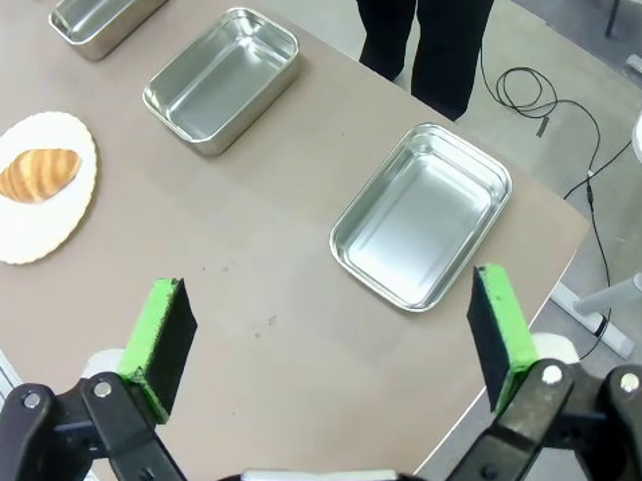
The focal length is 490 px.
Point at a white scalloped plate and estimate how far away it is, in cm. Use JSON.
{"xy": [18, 234], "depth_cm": 55.9}
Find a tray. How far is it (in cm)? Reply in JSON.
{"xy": [406, 237], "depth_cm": 52.2}
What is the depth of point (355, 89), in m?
0.602
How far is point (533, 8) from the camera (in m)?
1.758
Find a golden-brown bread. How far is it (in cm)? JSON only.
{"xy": [39, 173], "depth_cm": 56.2}
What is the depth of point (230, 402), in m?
0.469
